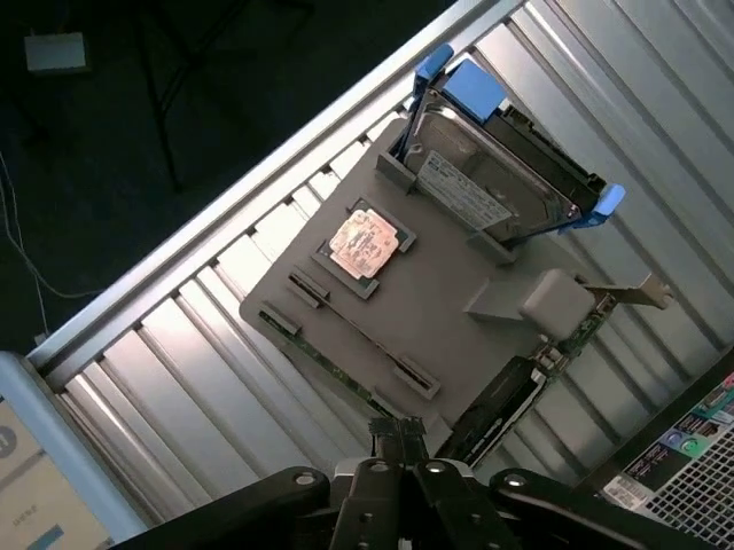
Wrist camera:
Query: what depth is the spot at column 607, row 525 at
[cm] Roughly is fine. Say it as you would aloud.
Result: eight centimetres
Query: Is the spot at column 343, row 293 less than 30 centimetres out from the lens? Return a boolean.
Result: false
Query: Of the two, the spot at column 56, row 135 and the spot at column 515, row 489, which one is farther back?
Result: the spot at column 56, row 135
Query: Say the depth of the spot at column 45, row 46. [cm] Roughly is fine. Say it as you would aloud.
Result: one hundred eighteen centimetres
